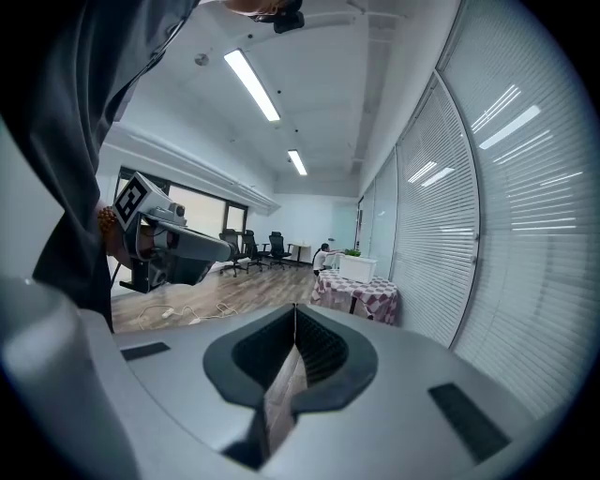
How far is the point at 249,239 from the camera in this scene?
404.2 cm

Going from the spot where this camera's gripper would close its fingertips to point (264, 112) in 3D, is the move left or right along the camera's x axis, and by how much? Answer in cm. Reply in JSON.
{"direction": "left", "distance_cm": 48.2}

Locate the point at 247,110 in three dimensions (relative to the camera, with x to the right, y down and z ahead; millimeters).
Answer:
(-1006, -2499, 2167)

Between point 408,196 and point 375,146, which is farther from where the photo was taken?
point 375,146

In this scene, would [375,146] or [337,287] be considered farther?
[375,146]

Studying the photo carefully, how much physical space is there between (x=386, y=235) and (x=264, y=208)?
4.34 metres

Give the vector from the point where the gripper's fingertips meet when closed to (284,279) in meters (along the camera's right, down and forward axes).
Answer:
(-0.310, 0.975, 3.151)

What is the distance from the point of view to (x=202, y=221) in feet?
9.62

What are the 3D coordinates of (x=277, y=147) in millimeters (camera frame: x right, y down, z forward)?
(-550, -2446, 3523)

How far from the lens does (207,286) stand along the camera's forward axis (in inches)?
87.22

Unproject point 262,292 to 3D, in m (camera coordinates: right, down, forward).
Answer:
(-0.636, 1.014, 2.446)

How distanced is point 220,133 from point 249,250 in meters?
3.01

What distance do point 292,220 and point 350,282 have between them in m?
4.04

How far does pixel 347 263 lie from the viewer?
137.4cm

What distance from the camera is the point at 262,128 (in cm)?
262.9

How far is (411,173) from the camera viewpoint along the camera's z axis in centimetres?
115.9

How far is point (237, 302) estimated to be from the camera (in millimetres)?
1937

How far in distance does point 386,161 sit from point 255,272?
361.3 cm

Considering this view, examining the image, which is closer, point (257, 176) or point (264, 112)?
point (264, 112)

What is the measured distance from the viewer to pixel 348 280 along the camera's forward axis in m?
1.33

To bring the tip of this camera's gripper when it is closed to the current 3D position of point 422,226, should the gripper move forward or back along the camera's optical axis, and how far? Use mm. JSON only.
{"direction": "forward", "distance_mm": 857}

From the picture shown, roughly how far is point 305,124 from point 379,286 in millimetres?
3324

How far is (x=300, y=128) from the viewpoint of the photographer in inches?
110.69

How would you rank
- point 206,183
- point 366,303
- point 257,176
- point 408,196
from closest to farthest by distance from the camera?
point 366,303
point 408,196
point 206,183
point 257,176

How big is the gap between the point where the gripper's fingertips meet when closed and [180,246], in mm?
150

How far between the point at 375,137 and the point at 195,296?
171.07 inches

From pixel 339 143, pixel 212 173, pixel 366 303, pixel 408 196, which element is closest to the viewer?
pixel 366 303
